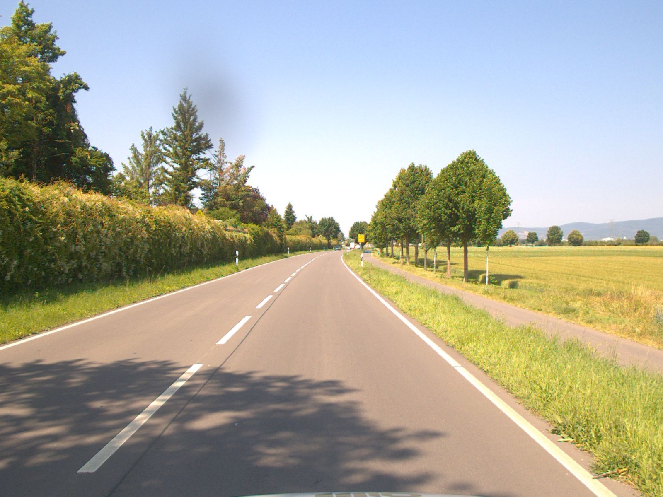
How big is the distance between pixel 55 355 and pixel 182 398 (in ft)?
12.3

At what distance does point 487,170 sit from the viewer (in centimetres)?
4562

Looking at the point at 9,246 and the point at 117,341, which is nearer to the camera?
the point at 117,341

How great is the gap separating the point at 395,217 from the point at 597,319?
56.7m

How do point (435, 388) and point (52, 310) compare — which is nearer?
point (435, 388)

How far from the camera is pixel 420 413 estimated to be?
627 centimetres

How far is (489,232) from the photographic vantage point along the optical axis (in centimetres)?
4008

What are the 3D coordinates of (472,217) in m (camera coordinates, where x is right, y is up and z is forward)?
(9.20, 1.92, 43.79)

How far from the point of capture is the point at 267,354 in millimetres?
9432

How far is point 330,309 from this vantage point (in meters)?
16.1

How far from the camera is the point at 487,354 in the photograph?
8861 mm

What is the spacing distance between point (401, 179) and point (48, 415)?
71435mm

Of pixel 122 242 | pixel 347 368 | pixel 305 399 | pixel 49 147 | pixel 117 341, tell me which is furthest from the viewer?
pixel 49 147

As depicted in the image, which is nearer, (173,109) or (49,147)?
(49,147)

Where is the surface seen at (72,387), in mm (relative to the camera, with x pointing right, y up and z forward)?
(-2840, -1446, 7343)

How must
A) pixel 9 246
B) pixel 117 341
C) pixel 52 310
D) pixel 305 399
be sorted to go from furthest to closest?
pixel 9 246, pixel 52 310, pixel 117 341, pixel 305 399

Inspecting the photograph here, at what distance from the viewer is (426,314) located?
45.5 ft

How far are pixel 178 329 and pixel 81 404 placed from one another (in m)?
5.76

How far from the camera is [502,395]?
6.97 m

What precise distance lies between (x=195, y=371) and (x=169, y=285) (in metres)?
15.7

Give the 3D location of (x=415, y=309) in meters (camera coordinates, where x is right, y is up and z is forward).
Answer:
(1.93, -1.33, 15.27)

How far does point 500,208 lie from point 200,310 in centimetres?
3221

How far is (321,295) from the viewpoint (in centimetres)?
2083
